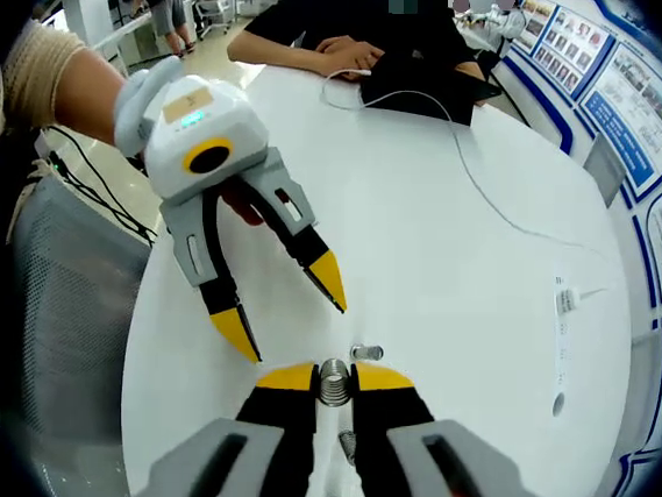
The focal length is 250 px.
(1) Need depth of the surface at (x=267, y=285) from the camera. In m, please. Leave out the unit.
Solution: 0.232
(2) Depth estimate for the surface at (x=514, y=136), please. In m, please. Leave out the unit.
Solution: 0.426
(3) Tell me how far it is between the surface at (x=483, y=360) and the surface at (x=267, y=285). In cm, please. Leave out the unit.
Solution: 25.4
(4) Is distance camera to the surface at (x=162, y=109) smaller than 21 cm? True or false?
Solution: true
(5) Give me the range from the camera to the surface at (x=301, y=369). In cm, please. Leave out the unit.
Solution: 9.3
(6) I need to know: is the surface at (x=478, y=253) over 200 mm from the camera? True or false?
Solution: true
